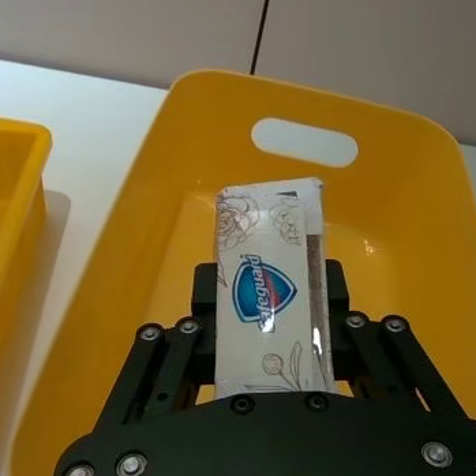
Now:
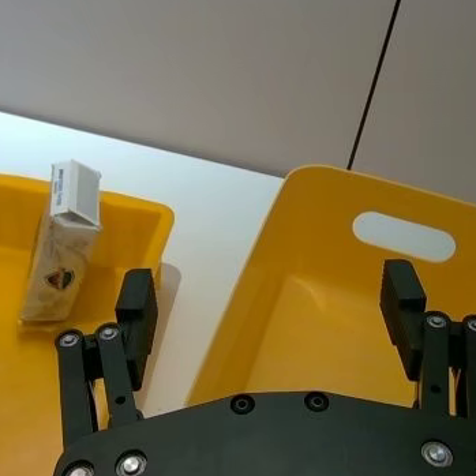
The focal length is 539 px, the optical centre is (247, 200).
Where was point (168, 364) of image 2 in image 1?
[60, 298]
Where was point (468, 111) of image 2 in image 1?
[368, 8]
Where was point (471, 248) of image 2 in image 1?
[373, 150]
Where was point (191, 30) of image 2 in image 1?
out of view
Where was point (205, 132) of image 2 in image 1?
[89, 45]
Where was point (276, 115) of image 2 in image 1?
[166, 21]
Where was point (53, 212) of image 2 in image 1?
out of view
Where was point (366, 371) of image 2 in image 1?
hidden
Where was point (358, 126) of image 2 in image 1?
[255, 29]
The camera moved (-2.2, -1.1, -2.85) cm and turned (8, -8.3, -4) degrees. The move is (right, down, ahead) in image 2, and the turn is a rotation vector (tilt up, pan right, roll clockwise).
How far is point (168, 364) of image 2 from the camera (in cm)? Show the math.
Match in image 1: (60, 298)
Lens distortion: small
Without the rotation = (60, 298) rotated by (-8, 8.3, 4) degrees = (130, 362)
Shift in x = 130 - 168 = -38 px
Pixels from centre = 130 - 247 = -117 px
Depth = (focal length * move right - pixels from centre * move ahead) / shift = (539 * (-2.2) - (-117) * (-2.85)) / (-38) = (-1185.8 - 333.45) / (-38) = -1519.25 / (-38) = 40.0 cm
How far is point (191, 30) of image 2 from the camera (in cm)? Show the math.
Match in image 1: out of view, so can't triangulate
Estimated depth ~ 51.8 cm
